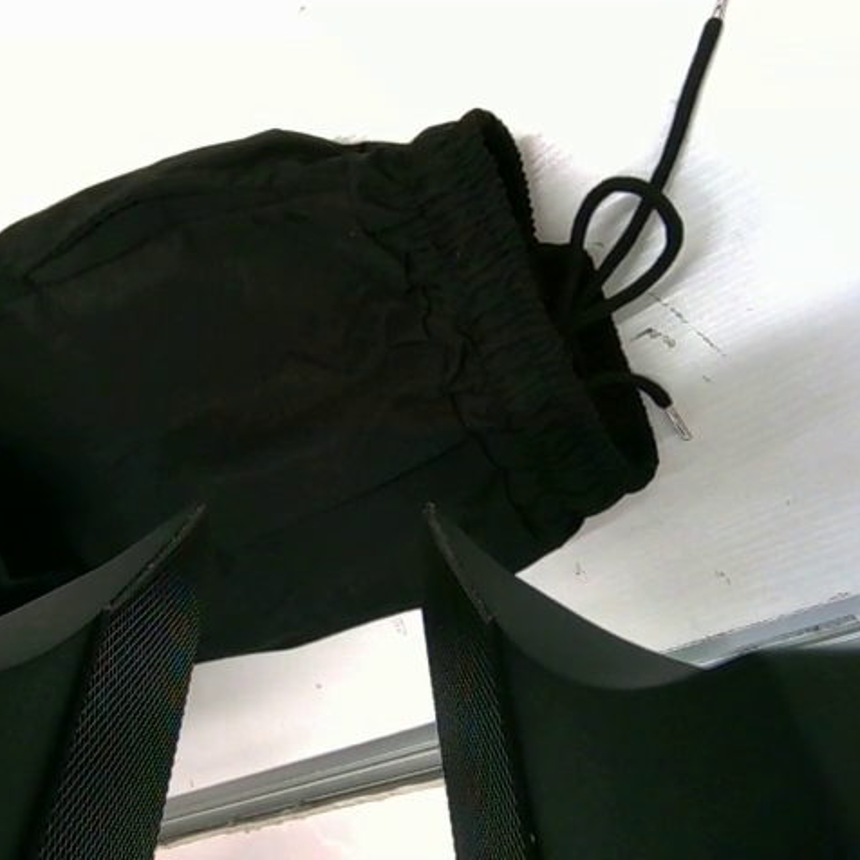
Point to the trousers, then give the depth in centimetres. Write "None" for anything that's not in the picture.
(252, 355), 28.5 cm

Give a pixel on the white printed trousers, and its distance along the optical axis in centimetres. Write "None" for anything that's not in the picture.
None

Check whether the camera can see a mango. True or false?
False.

